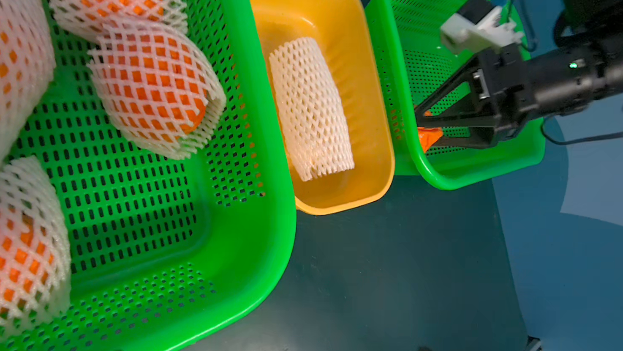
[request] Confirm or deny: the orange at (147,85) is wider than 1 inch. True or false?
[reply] True
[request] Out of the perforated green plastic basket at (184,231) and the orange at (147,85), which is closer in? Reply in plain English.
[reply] the orange
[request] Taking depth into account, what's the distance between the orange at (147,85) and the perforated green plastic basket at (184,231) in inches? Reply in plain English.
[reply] 4.8 inches or so.
